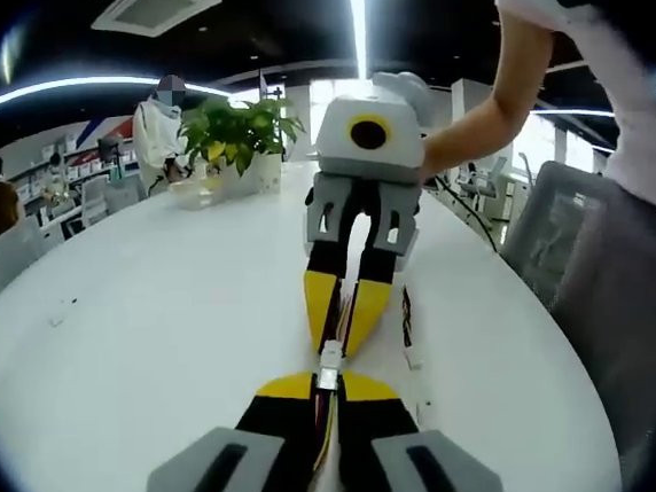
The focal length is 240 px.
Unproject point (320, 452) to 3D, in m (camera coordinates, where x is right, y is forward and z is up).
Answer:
(-0.004, 0.077, -0.089)

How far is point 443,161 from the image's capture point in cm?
28.0

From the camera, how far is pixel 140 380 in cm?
12.3

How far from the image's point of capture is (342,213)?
17.1cm

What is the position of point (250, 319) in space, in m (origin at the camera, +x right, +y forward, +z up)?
(-0.069, 0.199, -0.064)

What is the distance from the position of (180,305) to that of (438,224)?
0.427 m

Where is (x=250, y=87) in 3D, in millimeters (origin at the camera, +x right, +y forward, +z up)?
(-1727, 4360, 3551)

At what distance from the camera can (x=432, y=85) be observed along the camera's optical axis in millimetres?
4152

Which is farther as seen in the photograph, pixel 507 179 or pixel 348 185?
pixel 507 179

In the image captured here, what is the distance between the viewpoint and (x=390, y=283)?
14.7cm

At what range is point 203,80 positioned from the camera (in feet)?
12.589

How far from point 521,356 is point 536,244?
19.2cm

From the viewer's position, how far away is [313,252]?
0.515 feet

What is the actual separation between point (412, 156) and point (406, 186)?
0.130 ft

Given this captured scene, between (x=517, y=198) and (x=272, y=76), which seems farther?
(x=272, y=76)

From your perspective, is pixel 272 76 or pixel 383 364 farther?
pixel 272 76

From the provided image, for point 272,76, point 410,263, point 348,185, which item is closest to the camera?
point 348,185

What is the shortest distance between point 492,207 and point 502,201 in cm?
20.9

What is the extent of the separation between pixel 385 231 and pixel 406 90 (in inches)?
4.14

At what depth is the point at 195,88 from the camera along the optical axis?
12.422 feet

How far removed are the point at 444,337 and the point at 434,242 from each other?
0.202 metres

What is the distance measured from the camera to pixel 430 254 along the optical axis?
0.307 meters

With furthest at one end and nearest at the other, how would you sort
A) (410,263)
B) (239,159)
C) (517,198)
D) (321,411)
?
(517,198), (239,159), (410,263), (321,411)
